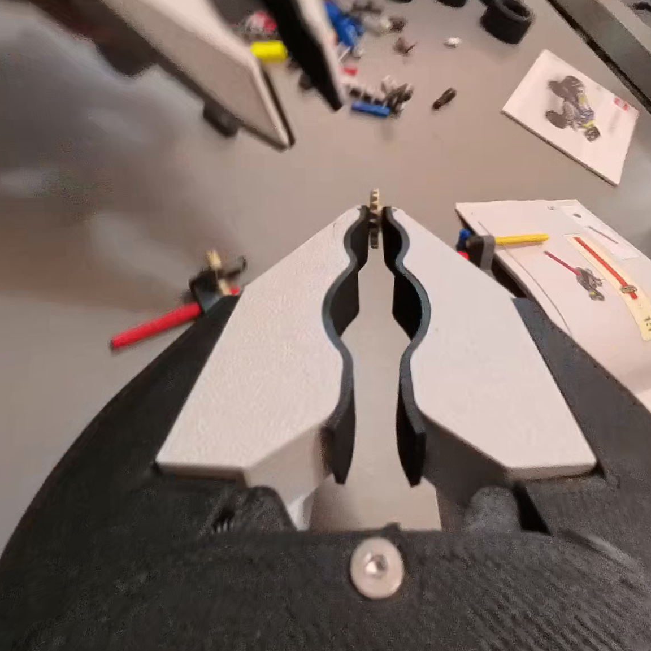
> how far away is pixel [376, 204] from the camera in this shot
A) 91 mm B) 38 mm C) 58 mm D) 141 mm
D) 141 mm
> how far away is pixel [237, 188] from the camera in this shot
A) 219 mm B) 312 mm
A) 219 mm
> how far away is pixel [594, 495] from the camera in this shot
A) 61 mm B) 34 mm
A) 61 mm
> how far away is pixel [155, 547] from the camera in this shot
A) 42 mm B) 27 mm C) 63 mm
C) 63 mm
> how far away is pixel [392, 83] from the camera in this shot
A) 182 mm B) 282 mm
B) 282 mm
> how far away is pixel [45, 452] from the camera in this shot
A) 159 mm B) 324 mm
A) 159 mm
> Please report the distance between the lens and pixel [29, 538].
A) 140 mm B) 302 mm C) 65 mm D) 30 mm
C) 65 mm
